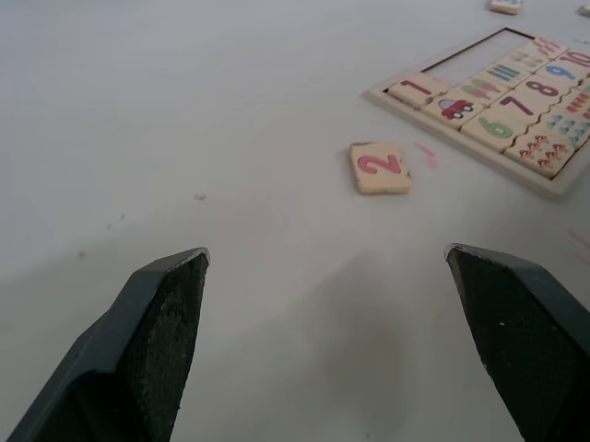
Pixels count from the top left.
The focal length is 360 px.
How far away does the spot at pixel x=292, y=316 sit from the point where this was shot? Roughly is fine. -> around 13 cm
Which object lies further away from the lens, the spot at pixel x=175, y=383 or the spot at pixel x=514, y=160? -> the spot at pixel x=514, y=160
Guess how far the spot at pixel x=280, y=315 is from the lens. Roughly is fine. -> around 13 cm
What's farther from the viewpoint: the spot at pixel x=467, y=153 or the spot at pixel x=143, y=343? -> the spot at pixel x=467, y=153
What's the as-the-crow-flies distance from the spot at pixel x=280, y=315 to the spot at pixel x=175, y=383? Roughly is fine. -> around 6 cm
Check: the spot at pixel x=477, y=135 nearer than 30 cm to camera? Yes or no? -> yes
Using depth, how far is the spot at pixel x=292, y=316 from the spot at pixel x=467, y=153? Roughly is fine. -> around 14 cm
